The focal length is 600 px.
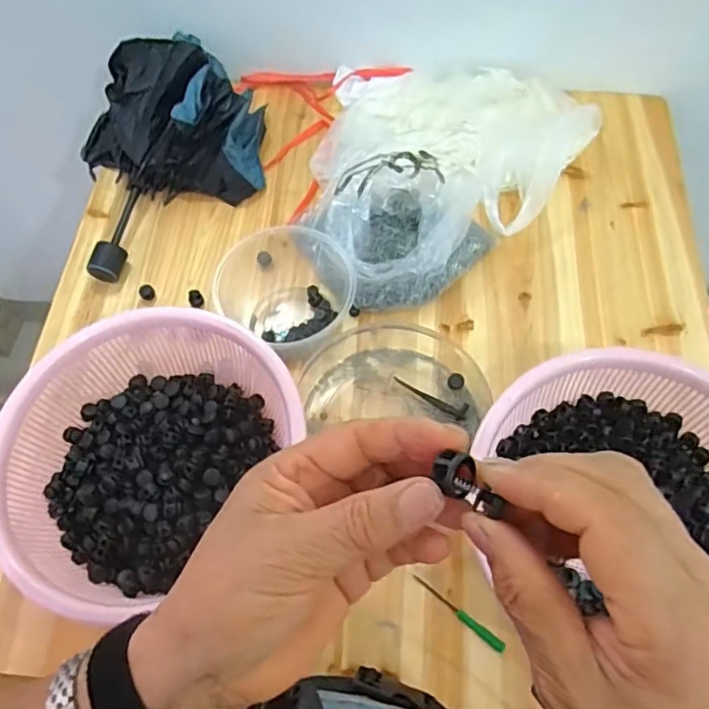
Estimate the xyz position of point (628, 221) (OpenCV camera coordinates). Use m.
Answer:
(0.346, -0.167, 0.754)

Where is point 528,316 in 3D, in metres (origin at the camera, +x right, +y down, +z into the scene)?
(0.203, -0.044, 0.695)

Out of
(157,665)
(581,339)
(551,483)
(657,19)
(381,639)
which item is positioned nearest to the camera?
(551,483)

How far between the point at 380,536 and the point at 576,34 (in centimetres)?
195.9

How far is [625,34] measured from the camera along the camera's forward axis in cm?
170.6

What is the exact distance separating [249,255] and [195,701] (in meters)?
0.587

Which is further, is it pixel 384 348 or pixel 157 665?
pixel 384 348

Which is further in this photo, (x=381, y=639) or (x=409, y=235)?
(x=409, y=235)

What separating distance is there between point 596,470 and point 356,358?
0.485 m

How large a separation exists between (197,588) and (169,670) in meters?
0.029

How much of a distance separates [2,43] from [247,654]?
4.822 feet

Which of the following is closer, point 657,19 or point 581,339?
point 581,339

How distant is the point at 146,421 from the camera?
2.019 ft

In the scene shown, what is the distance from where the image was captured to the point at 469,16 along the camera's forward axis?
1.825 metres

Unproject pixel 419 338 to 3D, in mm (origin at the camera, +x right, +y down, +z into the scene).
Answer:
(74, -18, 686)

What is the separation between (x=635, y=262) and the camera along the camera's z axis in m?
0.728

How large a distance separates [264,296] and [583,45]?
1.546m

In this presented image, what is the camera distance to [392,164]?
0.713 m

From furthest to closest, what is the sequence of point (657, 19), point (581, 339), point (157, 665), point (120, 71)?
point (657, 19) > point (120, 71) > point (581, 339) > point (157, 665)

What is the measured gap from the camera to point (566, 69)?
1.813 metres

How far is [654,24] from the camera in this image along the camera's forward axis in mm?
1647

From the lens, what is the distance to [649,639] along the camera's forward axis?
0.166 metres

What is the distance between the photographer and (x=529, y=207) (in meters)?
0.709
